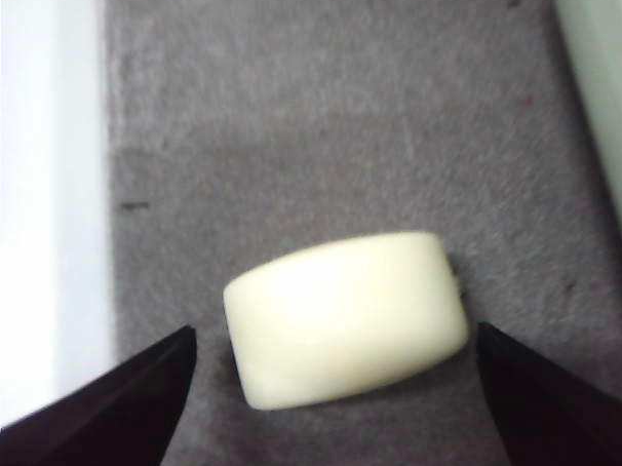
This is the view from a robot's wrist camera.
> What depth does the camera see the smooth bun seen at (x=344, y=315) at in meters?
0.105 meters
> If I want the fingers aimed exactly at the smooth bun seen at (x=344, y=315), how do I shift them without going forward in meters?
right: 0.001 meters; up: 0.016 meters
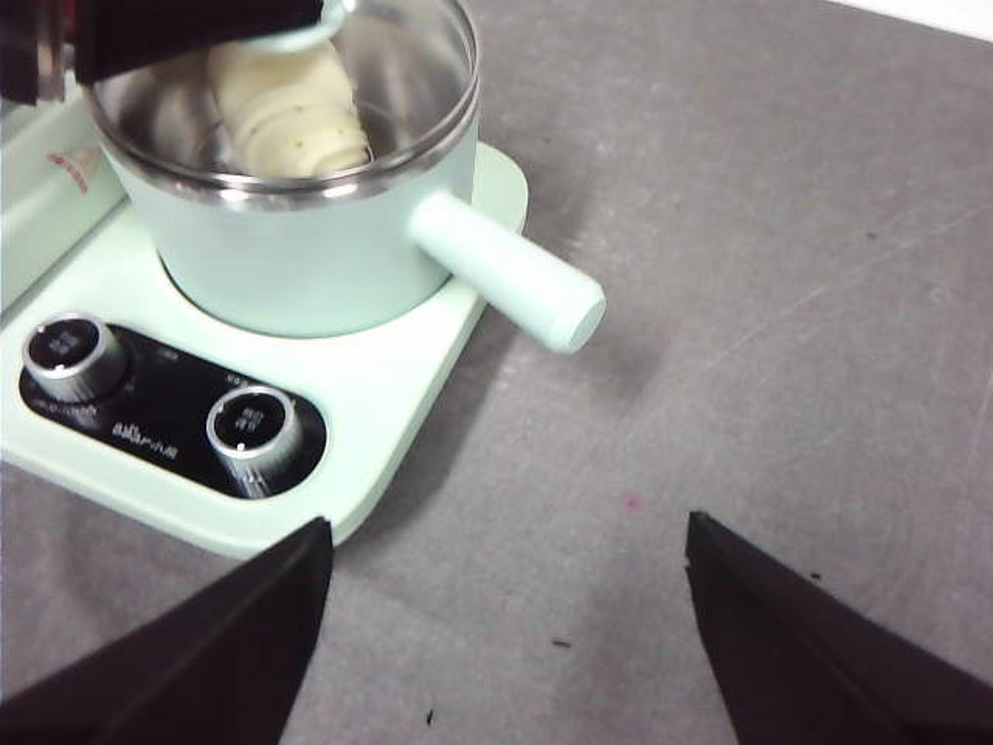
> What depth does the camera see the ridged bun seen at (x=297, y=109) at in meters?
0.293 meters
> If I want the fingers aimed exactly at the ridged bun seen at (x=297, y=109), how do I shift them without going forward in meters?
left: 0.089 meters; up: 0.068 meters
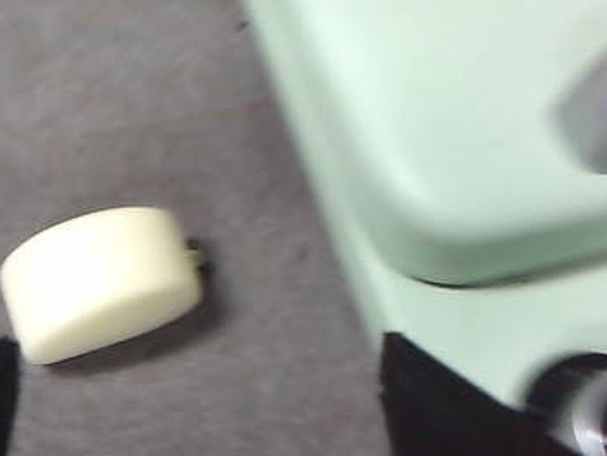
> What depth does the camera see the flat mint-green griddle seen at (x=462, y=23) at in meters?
0.224 meters
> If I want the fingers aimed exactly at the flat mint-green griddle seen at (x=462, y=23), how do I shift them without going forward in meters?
right: 0.075 meters; up: 0.031 meters
